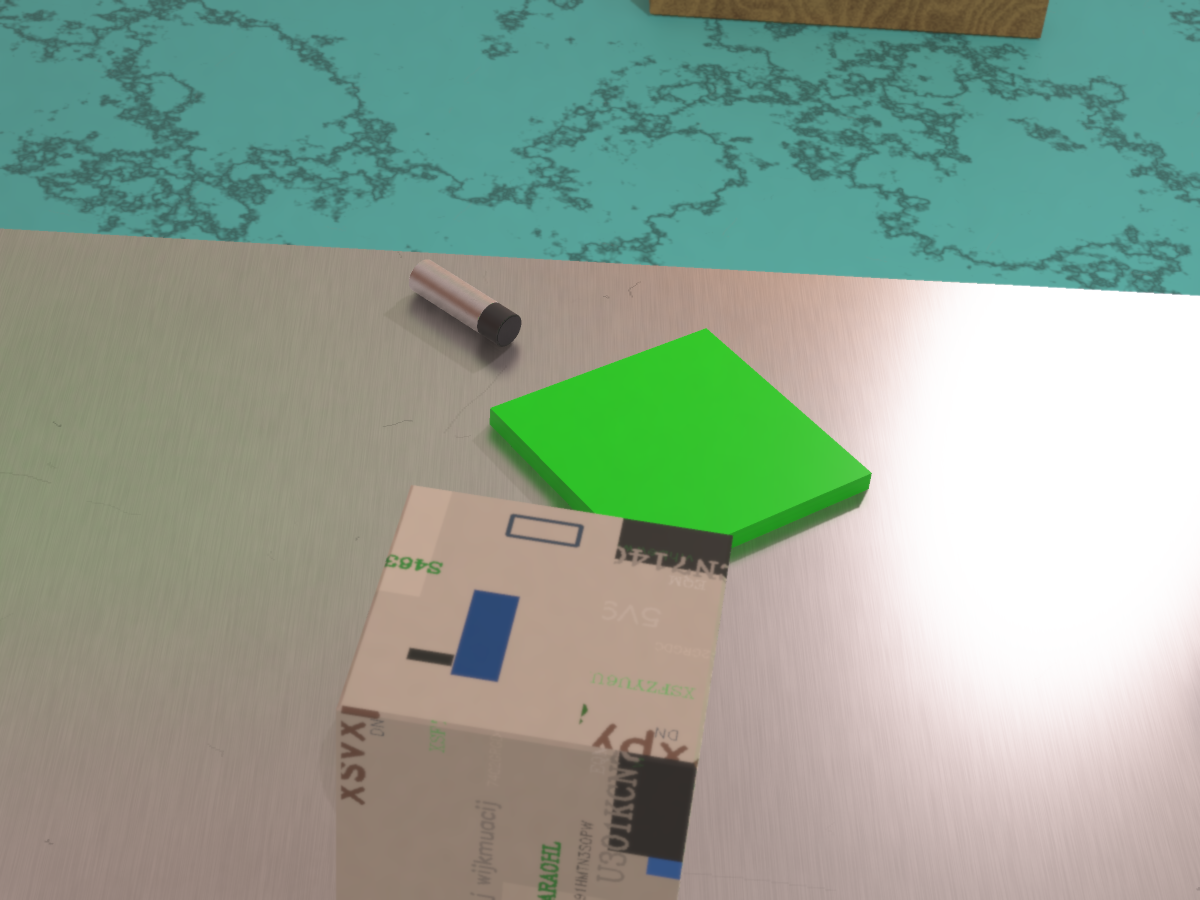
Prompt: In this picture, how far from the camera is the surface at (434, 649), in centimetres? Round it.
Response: 45

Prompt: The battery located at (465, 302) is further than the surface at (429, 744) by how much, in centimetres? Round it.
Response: 43

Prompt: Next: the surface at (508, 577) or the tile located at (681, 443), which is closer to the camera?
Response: surface at (508, 577)

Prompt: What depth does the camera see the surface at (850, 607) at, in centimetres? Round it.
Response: 78

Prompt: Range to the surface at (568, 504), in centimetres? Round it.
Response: 81

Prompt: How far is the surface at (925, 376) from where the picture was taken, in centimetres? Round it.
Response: 88

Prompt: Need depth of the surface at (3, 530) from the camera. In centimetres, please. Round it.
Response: 77

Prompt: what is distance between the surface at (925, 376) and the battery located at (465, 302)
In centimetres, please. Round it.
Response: 18

